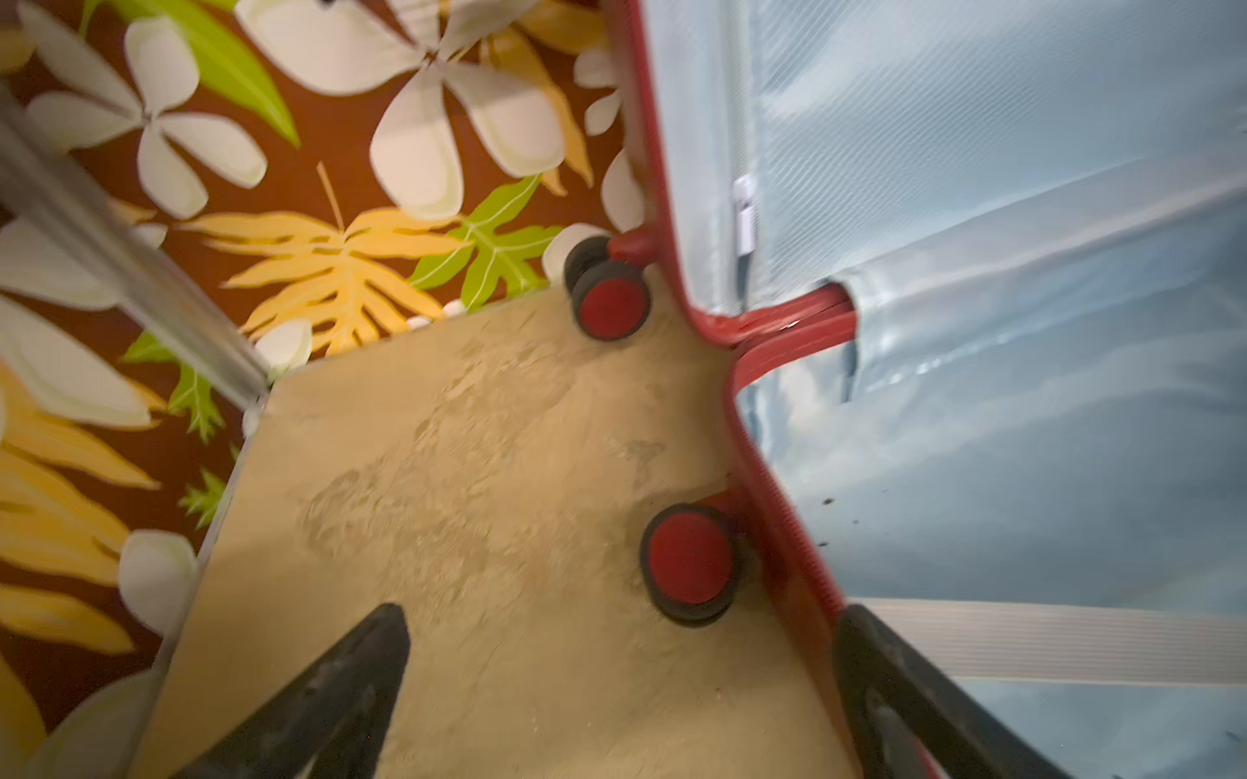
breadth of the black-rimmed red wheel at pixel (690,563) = 0.052 meters
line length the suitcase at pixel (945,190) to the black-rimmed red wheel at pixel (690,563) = 0.234 meters
